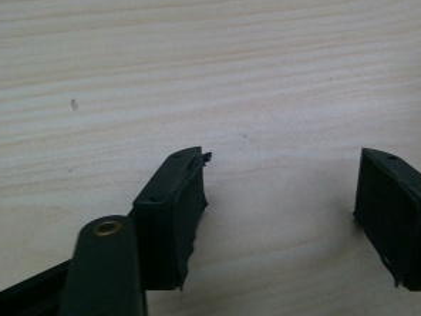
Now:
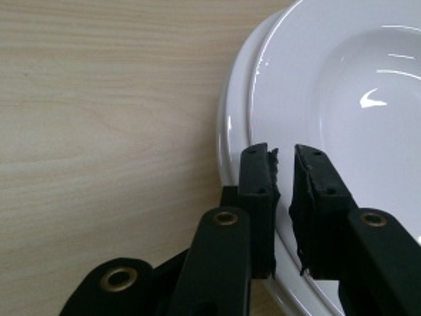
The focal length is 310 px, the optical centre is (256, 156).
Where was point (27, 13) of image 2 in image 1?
[231, 61]
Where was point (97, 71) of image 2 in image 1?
[315, 118]
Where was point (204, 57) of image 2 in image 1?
out of view
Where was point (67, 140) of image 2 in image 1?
[303, 216]
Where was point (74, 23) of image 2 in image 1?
[278, 62]
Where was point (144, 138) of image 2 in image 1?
hidden
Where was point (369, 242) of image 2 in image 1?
on the gripper
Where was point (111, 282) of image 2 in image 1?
on the gripper
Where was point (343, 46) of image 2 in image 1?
out of view
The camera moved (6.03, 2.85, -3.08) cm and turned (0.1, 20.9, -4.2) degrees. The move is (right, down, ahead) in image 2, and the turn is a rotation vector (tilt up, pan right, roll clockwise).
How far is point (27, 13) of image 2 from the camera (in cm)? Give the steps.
Match in image 1: (231, 61)
Lens distortion: small
Corrected for the turn = (231, 61) rotated by (-0.1, -20.9, 4.2) degrees = (116, 46)
Parallax in x = 116 − 27 = 89 px
Pixels from centre = 116 − 256 = -140 px
Depth = (focal length × move right − pixels from centre × move ahead) / parallax = (310 × 6.03 − (-140) × (-3.08)) / 89 = (1869.3 − 431.2) / 89 = 1438.1 / 89 = 16.2 cm
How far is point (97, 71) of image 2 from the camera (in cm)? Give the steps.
Match in image 1: (315, 118)
Lens distortion: small
Corrected for the turn = (315, 118) rotated by (-0.1, -20.9, 4.2) degrees = (203, 119)
Parallax in x = 203 − 97 = 106 px
Pixels from centre = 203 − 256 = -53 px
Depth = (focal length × move right − pixels from centre × move ahead) / parallax = (310 × 6.03 − (-53) × (-3.08)) / 106 = (1869.3 − 163.24) / 106 = 1706.06 / 106 = 16.1 cm
